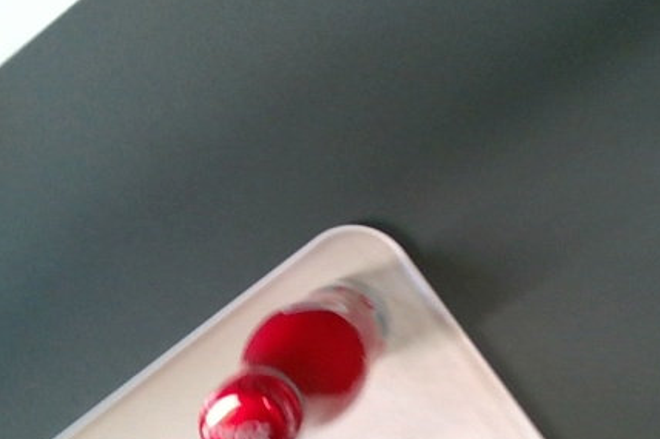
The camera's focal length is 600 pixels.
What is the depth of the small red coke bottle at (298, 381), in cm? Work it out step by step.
Physical size ≈ 4.7 cm
Edges: (251, 334), (332, 414)
Size in pixels = √((332 − 251)² + (414 − 334)²) = 114 px
Depth = focal length × physical size / size in pixels = 600 × 4.7 / 114 = 24.7 cm
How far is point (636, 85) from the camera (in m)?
0.325
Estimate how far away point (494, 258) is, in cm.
34.1
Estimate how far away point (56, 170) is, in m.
0.351
